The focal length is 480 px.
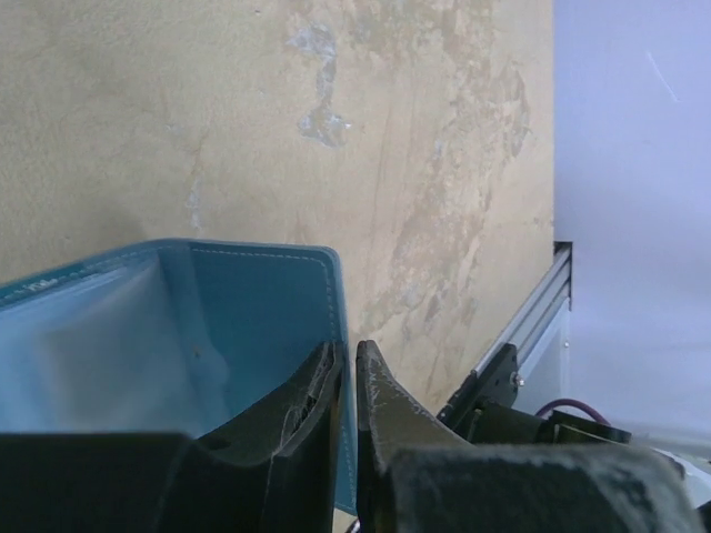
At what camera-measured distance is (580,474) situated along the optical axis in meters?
0.03

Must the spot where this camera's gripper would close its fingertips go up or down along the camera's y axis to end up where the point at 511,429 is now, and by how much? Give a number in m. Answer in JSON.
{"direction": "down", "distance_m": 0.106}

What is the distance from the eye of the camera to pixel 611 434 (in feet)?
1.09

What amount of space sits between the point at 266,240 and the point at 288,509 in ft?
0.56

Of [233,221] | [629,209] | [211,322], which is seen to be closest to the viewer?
[211,322]

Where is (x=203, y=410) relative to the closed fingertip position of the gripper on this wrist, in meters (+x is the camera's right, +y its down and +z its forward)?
(-0.060, 0.033, 0.050)

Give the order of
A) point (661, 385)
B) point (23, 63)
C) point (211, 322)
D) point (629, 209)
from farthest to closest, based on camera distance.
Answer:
point (661, 385) > point (629, 209) > point (211, 322) > point (23, 63)

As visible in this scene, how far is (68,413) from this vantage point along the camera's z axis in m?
0.16

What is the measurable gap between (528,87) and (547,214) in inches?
5.99

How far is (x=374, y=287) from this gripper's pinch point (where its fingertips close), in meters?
0.15

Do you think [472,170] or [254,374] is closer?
[254,374]

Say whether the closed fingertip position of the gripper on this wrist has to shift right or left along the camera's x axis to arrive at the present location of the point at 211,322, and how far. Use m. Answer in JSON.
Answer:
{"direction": "left", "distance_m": 0.051}

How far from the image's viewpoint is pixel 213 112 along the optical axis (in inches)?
7.52

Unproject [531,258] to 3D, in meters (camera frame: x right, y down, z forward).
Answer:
(0.191, -0.009, 0.509)

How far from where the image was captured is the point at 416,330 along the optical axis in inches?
13.34

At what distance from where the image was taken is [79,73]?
15.3cm

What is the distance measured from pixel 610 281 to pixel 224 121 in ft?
1.76

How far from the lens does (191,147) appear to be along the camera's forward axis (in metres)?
0.19

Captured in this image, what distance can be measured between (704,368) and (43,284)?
657 millimetres

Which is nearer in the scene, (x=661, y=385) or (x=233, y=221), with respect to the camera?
(x=233, y=221)

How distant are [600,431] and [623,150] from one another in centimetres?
31.5

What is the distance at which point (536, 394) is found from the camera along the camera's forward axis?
56.5 cm

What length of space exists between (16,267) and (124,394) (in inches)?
2.26

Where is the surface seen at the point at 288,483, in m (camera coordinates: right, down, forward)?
(-0.008, 0.026, 0.057)

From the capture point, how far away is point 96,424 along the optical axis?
6.60 inches

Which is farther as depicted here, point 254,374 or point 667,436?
point 667,436

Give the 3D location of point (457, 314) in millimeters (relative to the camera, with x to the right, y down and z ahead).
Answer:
(83, 40, 388)
